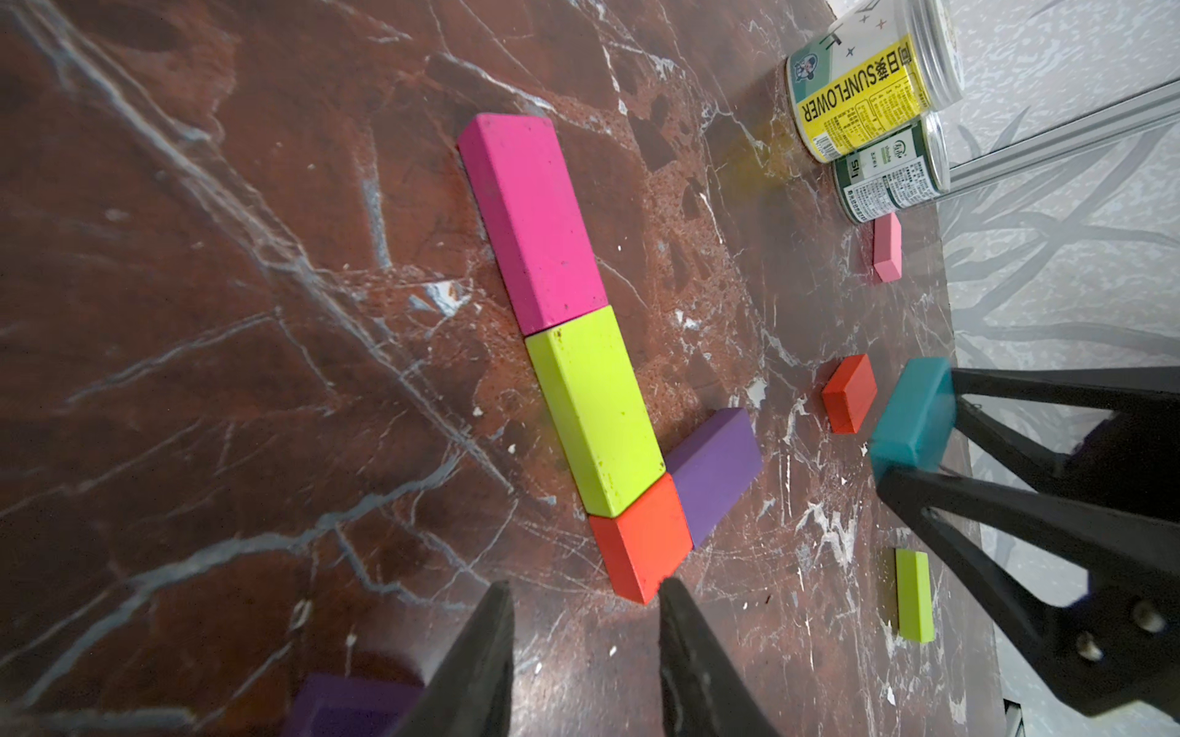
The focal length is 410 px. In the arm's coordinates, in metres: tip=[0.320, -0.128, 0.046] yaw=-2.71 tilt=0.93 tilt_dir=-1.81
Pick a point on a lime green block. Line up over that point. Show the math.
Lime green block: pixel (579, 351)
Spot straight below the gripper: (510, 571)
Gap right in the image ≈ 0.013 m
Gap up in the image ≈ 0.061 m
Image right, in the arm's axes = (cos(yaw), sin(yaw)) = (cos(-2.71), sin(-2.71)) = (-0.908, -0.418)
Image up, in the arm's axes = (-sin(yaw), cos(yaw)) = (0.418, -0.908)
Move = gap right × image right + gap up × image up = 0.013 × (-0.908, -0.418) + 0.061 × (0.418, -0.908) = (0.014, -0.061) m
New position = tip + move = (0.320, -0.128) + (0.014, -0.061) = (0.334, -0.189) m
Length of the move = √(0.014² + (-0.061)²) = 0.063 m
Lined up before moving (within 0.02 m)? 0.063 ≥ 0.02, so no
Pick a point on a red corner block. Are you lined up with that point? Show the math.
Red corner block: pixel (645, 541)
Spot straight below the gripper: (510, 571)
Gap right in the image ≈ 0.043 m
Gap up in the image ≈ 0.005 m
Image right, in the arm's axes = (cos(yaw), sin(yaw)) = (cos(-2.71), sin(-2.71)) = (-0.908, -0.418)
Image up, in the arm's axes = (-sin(yaw), cos(yaw)) = (0.418, -0.908)
Move = gap right × image right + gap up × image up = 0.043 × (-0.908, -0.418) + 0.005 × (0.418, -0.908) = (-0.037, -0.023) m
New position = tip + move = (0.320, -0.128) + (-0.037, -0.023) = (0.283, -0.151) m
Length of the move = √((-0.037)² + (-0.023)²) = 0.044 m
Lined up (within 0.02 m)? 0.044 ≥ 0.02, so no
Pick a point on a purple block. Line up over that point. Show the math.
Purple block: pixel (715, 464)
Spot straight below the gripper: (510, 571)
Gap right in the image ≈ 0.084 m
Gap up in the image ≈ 0.027 m
Image right, in the arm's axes = (cos(yaw), sin(yaw)) = (cos(-2.71), sin(-2.71)) = (-0.908, -0.418)
Image up, in the arm's axes = (-sin(yaw), cos(yaw)) = (0.418, -0.908)
Move = gap right × image right + gap up × image up = 0.084 × (-0.908, -0.418) + 0.027 × (0.418, -0.908) = (-0.065, -0.060) m
New position = tip + move = (0.320, -0.128) + (-0.065, -0.060) = (0.255, -0.188) m
Length of the move = √((-0.065)² + (-0.060)²) = 0.088 m
Lined up before moving (within 0.02 m)? 0.088 ≥ 0.02, so no
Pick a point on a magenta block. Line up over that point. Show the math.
Magenta block: pixel (510, 149)
Spot straight below the gripper: (510, 571)
Gap right in the image ≈ -0.015 m
Gap up in the image ≈ 0.114 m
Image right, in the arm's axes = (cos(yaw), sin(yaw)) = (cos(-2.71), sin(-2.71)) = (-0.908, -0.418)
Image up, in the arm's axes = (-sin(yaw), cos(yaw)) = (0.418, -0.908)
Move = gap right × image right + gap up × image up = -0.015 × (-0.908, -0.418) + 0.114 × (0.418, -0.908) = (0.061, -0.097) m
New position = tip + move = (0.320, -0.128) + (0.061, -0.097) = (0.381, -0.225) m
Length of the move = √(0.061² + (-0.097)²) = 0.115 m
Lined up before moving (within 0.02 m)? 0.115 ≥ 0.02, so no
